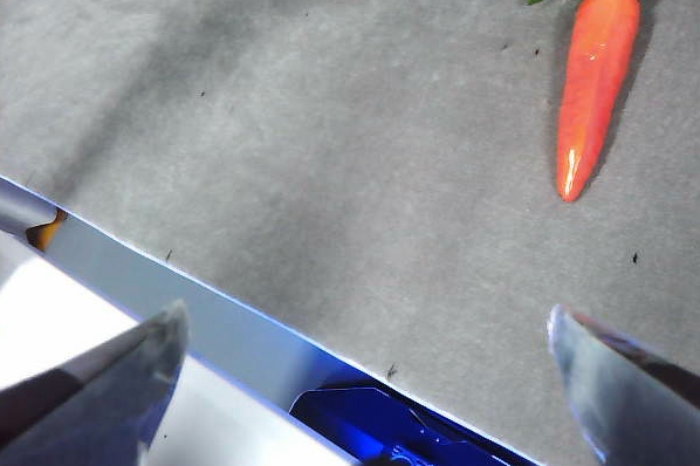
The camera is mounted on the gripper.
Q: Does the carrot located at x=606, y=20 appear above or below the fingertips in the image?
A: above
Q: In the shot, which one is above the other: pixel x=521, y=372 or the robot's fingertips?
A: the robot's fingertips
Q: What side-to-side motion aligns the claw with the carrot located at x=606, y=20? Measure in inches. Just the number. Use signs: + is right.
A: +5.8
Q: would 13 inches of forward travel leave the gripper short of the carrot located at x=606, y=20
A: no
